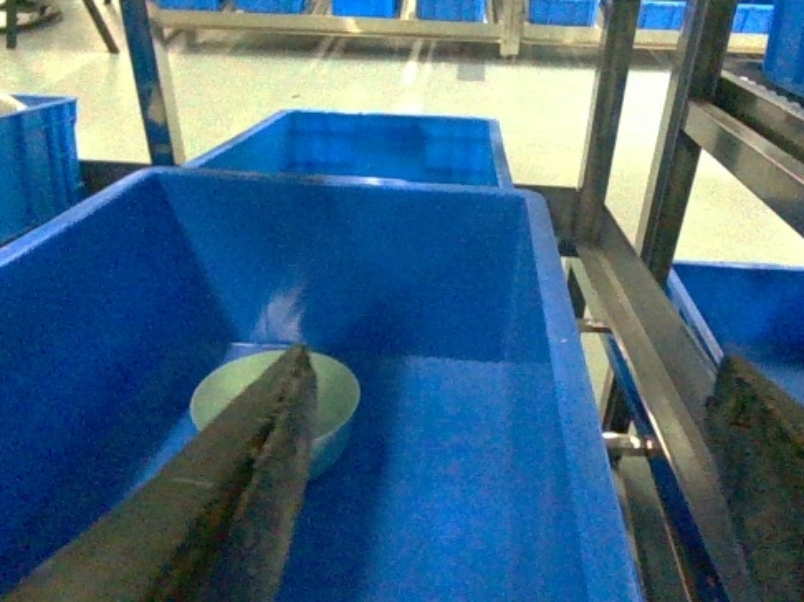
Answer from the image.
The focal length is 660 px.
the bowl located at (x=277, y=409) left/right from fingers - 1.2 inches to the left
